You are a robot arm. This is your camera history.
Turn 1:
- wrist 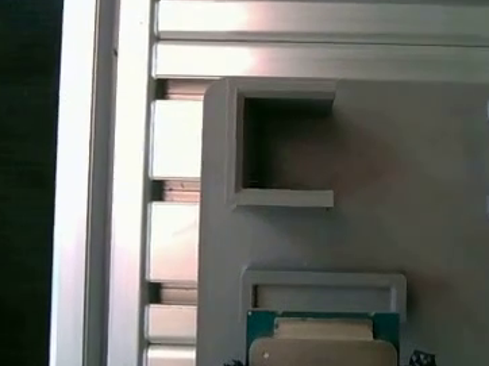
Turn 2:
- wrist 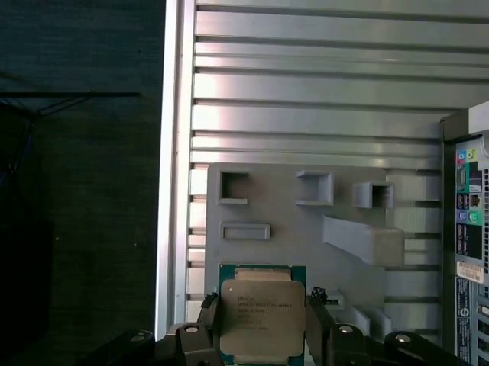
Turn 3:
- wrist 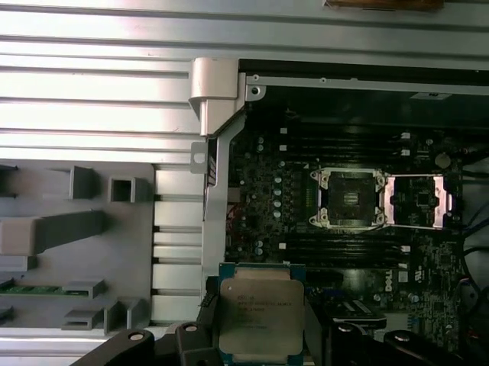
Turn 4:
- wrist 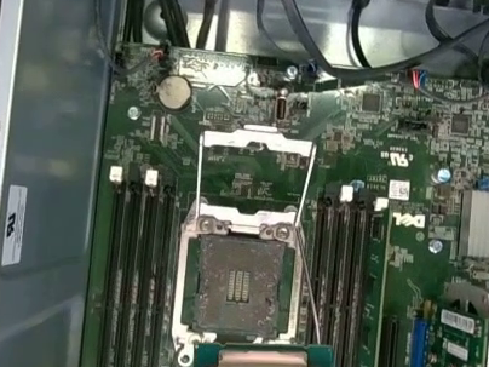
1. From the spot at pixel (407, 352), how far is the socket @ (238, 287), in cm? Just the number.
11.3
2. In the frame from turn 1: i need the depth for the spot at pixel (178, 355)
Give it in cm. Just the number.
21.2
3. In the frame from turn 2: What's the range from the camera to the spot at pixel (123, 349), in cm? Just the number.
9.6
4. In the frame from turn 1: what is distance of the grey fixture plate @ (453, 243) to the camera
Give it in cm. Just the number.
19.5
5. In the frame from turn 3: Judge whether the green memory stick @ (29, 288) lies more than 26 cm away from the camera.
Yes
